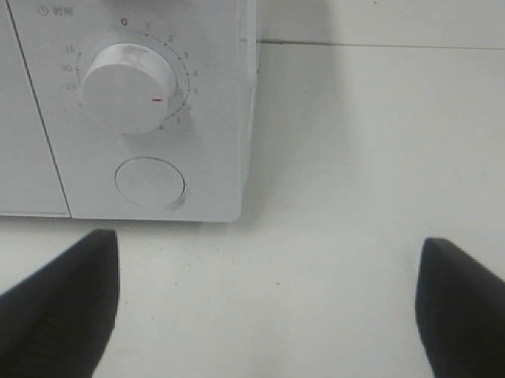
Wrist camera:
on the wrist cam picture how far up or down is the microwave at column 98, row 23 from where the fingers aim
Report lengths in cm. Move 3.7 cm up.
Is the round button at column 150, row 182 within a radius of 30 cm around the gripper fingertips? (Y/N) Y.
How big is the sideways gap from the hand to the microwave, and which way? Report lengths in cm. 7.1 cm left or so.
After a 30 cm push forward along its pointing axis, is the end effector still shy of the microwave? (Y/N) N.
